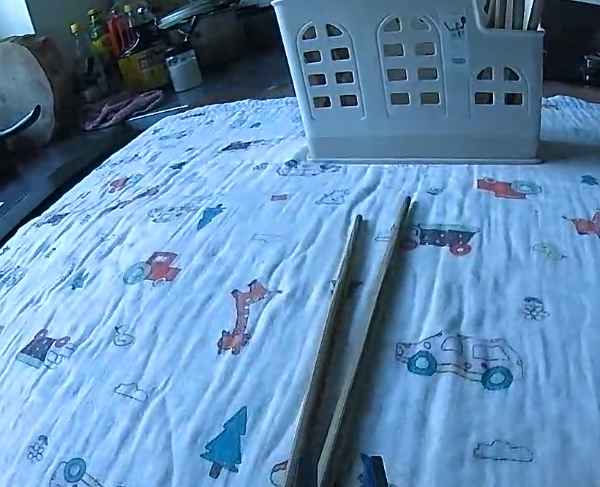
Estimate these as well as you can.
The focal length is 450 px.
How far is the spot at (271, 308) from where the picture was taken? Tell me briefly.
Close to 0.224 m.
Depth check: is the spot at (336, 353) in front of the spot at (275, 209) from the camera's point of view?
yes
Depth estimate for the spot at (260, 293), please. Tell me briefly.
The camera is 0.238 m from the spot at (260, 293).
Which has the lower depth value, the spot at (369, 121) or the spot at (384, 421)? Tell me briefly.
The spot at (384, 421) is closer to the camera.
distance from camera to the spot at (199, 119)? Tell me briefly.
Its depth is about 0.601 m.
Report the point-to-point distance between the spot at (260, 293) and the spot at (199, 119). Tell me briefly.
~0.432 m
